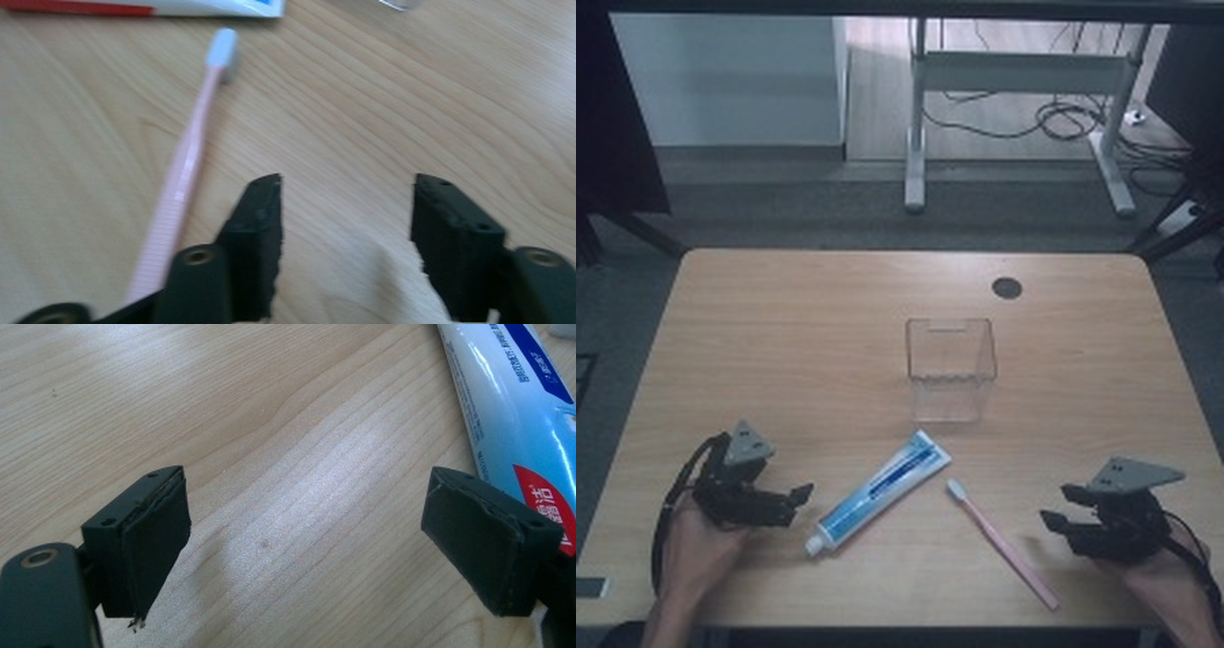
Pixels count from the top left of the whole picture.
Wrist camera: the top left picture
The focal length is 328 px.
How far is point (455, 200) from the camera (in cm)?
8.4
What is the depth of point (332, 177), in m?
0.152
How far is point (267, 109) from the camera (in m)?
0.172
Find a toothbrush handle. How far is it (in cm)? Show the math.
Position in the image: (177, 187)
Edge pixels: (170, 163), (198, 173)
Apparent span = sqrt((198 - 170)**2 + (173 - 163)**2) = 30 px
Real span ~ 1.3 cm
Distance from the camera = focal length * real span / apparent span = 328 * 1.3 / 30 = 14.2 cm
